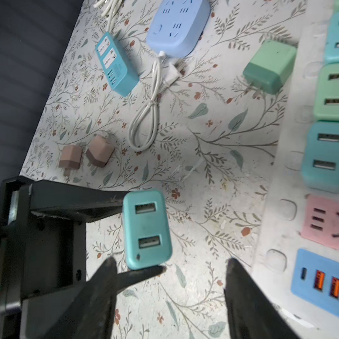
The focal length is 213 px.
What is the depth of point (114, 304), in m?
0.09
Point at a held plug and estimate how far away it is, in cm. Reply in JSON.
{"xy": [146, 229], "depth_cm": 12.2}
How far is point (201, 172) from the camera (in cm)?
28.0
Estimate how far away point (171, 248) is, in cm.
12.2
